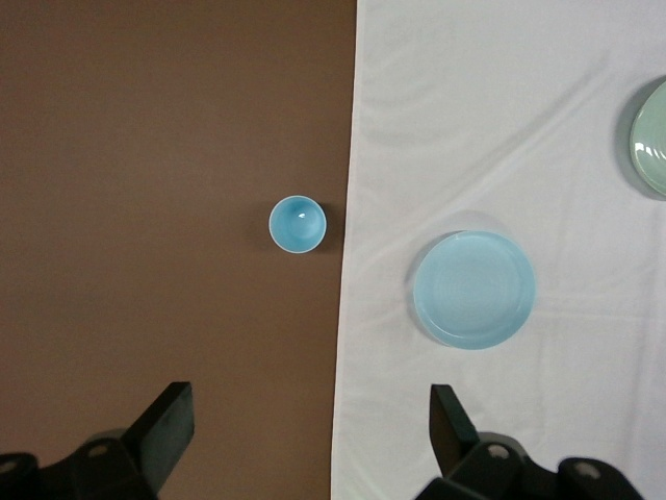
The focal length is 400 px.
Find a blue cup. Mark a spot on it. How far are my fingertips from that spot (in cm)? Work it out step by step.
Where the fingertips would meet: at (310, 407), depth ≈ 16.4 cm
Blue cup: at (297, 221), depth ≈ 61.0 cm
Ahead = object depth − fingertip depth = 61.0 − 16.4 = 44.6 cm
Right of the fingertips ≈ -4.9 cm
Down from the fingertips ≈ -11.2 cm
Total distance = √(ahead² + right² + down²) = √(44.6² + (-4.9)² + (-11.2)²) = 46.2 cm
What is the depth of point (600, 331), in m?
0.631
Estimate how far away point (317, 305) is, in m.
0.635
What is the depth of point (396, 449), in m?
0.660
